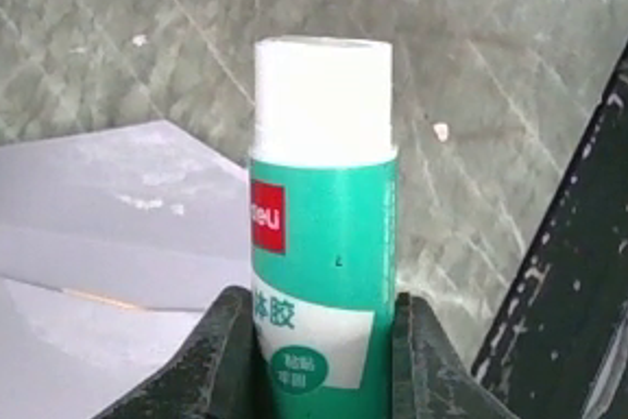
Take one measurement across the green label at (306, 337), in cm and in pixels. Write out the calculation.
Actual span: about 1.7 cm
Opposite edges: (258, 337), (387, 337)
Span in the image = 387 - 258 = 129 px
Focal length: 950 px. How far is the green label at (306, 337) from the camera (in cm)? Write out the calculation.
Distance from the camera = focal length * actual span / span in the image = 950 * 1.7 / 129 = 12.5 cm
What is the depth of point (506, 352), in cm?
48.2
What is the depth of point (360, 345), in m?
0.119
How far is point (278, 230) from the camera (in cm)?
11.8
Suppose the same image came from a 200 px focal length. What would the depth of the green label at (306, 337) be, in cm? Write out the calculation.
Distance from the camera = focal length * actual span / span in the image = 200 * 1.7 / 129 = 2.6 cm
